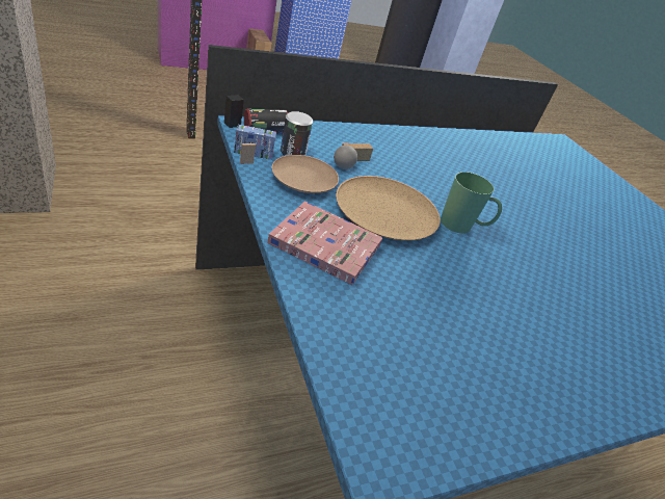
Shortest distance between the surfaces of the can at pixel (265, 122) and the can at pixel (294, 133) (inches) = 2.1
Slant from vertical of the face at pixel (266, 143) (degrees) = 0
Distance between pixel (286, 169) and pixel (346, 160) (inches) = 6.6
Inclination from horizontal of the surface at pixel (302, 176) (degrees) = 0
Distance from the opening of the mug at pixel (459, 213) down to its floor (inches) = 4.7
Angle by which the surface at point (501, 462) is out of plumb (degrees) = 90
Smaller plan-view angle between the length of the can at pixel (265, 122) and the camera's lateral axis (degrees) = 23
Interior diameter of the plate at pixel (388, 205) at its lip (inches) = 10.4
